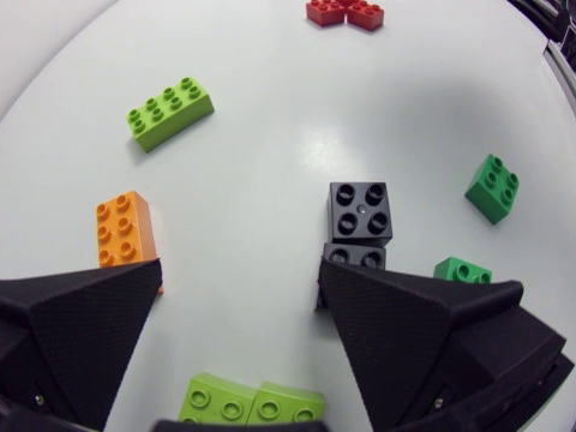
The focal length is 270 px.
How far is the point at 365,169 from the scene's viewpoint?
0.167 metres

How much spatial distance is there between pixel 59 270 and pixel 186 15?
0.350 metres

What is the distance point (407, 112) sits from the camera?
18.5 cm

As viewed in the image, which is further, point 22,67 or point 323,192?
point 22,67

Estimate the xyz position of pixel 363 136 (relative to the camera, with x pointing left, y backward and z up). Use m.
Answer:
(-0.053, -0.177, 0.053)

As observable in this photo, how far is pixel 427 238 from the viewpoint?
0.147m

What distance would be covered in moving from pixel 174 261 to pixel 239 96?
0.135 metres

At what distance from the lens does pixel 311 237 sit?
15.2 centimetres

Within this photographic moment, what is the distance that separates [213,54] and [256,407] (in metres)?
0.283

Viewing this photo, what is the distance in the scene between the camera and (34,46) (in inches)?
10.23

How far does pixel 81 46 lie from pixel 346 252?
1.665 ft

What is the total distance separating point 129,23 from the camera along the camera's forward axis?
29.8 centimetres

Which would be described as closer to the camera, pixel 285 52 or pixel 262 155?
pixel 262 155

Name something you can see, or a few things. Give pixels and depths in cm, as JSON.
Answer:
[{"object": "orange brick", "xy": [125, 228], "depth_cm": 13.3}, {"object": "lime brick", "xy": [169, 111], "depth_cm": 17.2}]

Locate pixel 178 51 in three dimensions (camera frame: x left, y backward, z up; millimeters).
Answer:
(113, -239, 179)

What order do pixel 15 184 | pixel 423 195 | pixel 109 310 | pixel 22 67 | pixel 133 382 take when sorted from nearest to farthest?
pixel 109 310, pixel 133 382, pixel 423 195, pixel 15 184, pixel 22 67

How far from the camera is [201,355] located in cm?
12.7

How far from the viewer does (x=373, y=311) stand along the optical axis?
74 millimetres
